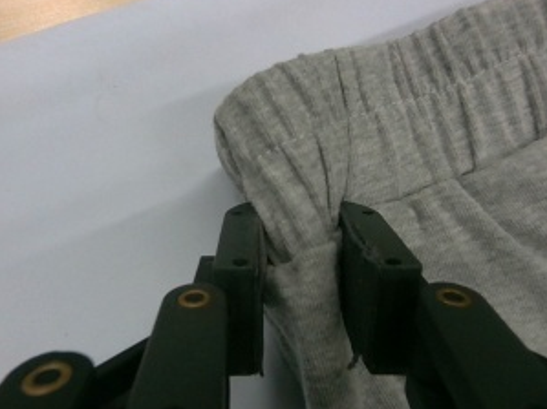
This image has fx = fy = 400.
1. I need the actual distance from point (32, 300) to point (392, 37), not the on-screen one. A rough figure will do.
Just about 18 centimeters.
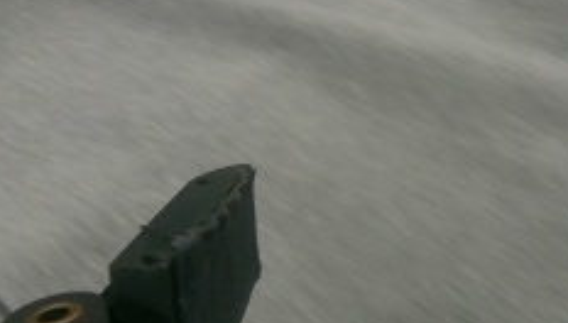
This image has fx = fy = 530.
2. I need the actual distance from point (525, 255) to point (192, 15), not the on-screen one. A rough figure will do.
Just about 18 centimeters.
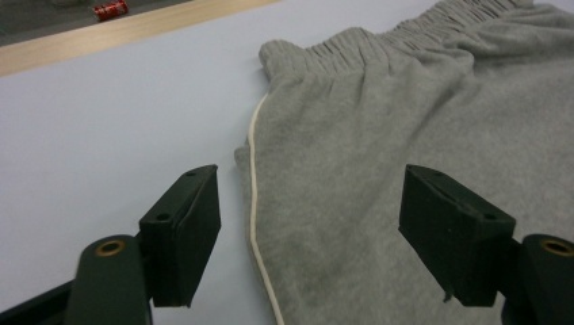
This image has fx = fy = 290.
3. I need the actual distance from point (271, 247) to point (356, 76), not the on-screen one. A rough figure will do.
Just about 15 centimeters.
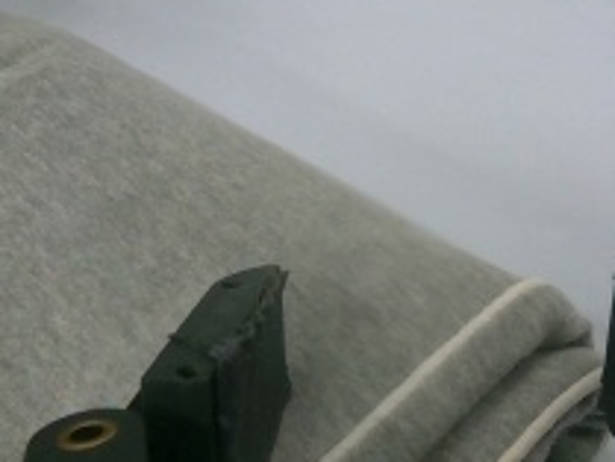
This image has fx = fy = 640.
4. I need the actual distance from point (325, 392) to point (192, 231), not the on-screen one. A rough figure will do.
Just about 5 centimeters.
